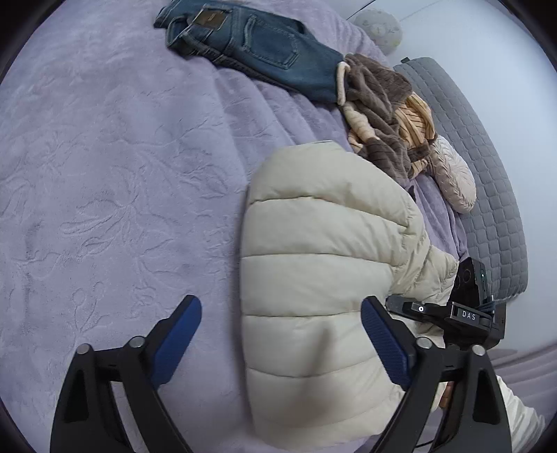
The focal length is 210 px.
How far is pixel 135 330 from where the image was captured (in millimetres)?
137

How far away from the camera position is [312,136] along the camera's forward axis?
35.4 cm

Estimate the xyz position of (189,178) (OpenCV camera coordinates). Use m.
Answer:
(-0.093, -0.060, 0.200)

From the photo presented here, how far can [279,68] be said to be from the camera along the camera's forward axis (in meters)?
0.323

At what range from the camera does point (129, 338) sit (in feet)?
0.432

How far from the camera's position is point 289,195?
17.7cm

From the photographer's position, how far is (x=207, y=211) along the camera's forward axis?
204 mm

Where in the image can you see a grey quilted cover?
(487,181)

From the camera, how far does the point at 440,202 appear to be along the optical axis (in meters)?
0.657

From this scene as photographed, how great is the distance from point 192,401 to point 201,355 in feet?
0.164

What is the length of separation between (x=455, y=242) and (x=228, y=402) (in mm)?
916

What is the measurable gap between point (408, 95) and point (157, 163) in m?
0.709

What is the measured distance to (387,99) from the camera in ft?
1.433

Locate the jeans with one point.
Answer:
(251, 38)

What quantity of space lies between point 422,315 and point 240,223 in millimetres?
226

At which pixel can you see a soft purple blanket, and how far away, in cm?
(115, 181), 15.2 cm

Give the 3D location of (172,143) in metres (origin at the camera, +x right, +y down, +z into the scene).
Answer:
(-0.115, -0.100, 0.193)

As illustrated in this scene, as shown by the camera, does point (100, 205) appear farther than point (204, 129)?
No

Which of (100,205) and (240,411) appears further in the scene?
(240,411)

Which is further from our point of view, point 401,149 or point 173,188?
point 401,149
